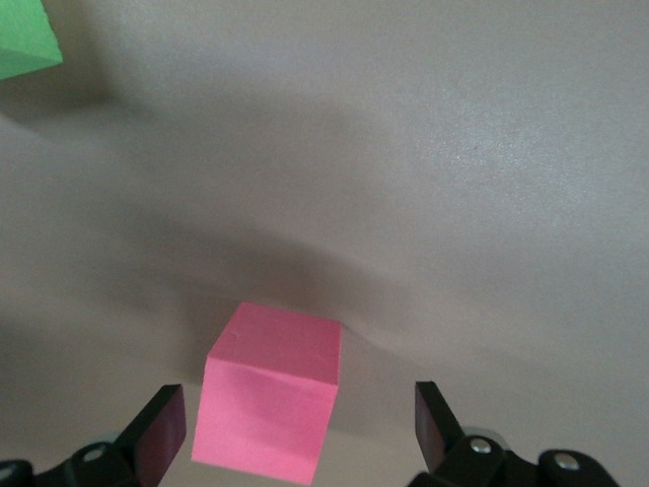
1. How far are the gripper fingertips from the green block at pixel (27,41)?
about 20 cm
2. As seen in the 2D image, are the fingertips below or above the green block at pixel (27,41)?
below
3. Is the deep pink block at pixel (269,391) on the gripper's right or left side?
left
